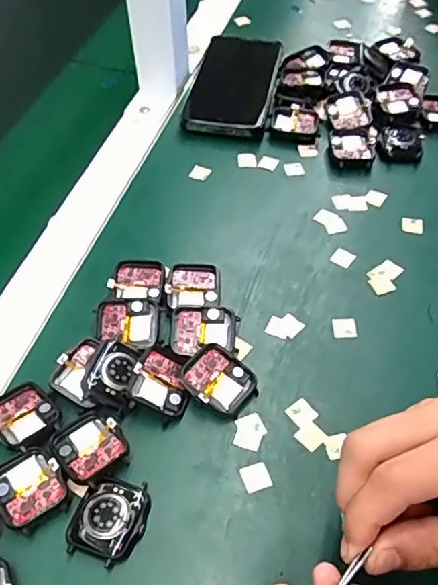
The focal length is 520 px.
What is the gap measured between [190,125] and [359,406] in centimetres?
30.6

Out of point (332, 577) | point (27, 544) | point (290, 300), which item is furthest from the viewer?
point (290, 300)

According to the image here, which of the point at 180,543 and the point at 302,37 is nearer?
the point at 180,543

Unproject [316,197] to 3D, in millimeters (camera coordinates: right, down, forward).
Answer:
(81, -76, 454)

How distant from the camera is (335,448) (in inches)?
12.02

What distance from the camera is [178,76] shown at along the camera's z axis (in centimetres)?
54.2

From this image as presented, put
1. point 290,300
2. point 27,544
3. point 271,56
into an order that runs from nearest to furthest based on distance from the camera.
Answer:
1. point 27,544
2. point 290,300
3. point 271,56

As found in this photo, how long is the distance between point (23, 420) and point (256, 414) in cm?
14.3

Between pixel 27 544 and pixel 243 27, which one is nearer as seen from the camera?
pixel 27 544

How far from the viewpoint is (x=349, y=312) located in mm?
375

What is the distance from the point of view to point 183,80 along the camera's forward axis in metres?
0.55

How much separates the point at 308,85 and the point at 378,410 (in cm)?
33.5

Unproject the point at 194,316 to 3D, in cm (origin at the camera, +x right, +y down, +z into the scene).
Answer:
(-1.7, 1.7, 35.6)

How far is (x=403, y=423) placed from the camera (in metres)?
0.23

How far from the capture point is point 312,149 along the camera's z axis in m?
0.50

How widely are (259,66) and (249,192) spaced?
0.16m

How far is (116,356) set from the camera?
0.33 meters

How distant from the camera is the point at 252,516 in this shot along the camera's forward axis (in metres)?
0.28

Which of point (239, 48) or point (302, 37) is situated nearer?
point (239, 48)

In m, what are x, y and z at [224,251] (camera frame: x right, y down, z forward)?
(0.004, -0.029, 0.413)

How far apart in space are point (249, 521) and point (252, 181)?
0.29 metres

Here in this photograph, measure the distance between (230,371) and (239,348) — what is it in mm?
23

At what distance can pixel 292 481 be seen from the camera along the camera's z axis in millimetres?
292
